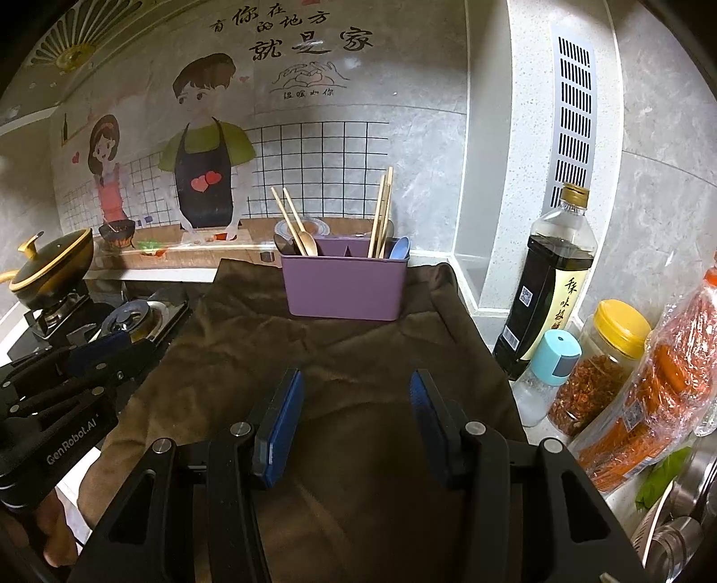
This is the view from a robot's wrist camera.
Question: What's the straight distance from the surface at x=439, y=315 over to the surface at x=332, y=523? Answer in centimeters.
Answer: 34 cm

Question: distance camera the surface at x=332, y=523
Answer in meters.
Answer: 0.19 m

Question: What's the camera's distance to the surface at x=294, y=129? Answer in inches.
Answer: 17 in

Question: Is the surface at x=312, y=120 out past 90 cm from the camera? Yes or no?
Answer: no

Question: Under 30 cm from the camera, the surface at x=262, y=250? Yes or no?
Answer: no

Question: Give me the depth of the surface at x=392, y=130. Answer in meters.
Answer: 0.42 m

